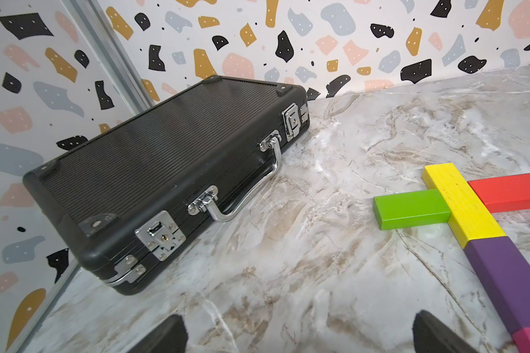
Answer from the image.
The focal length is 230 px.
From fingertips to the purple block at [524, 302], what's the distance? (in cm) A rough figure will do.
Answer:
Around 15cm to the purple block at [524, 302].
